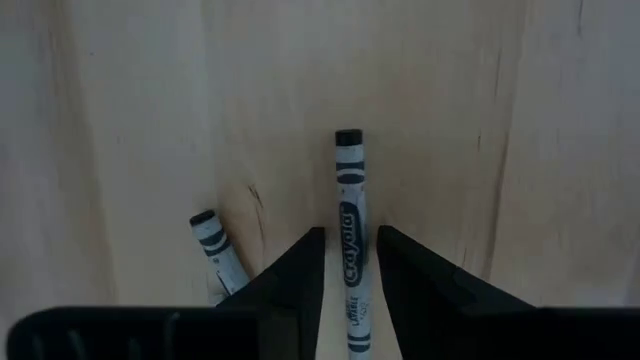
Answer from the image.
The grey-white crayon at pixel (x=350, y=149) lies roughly 3 centimeters from the fingertips.
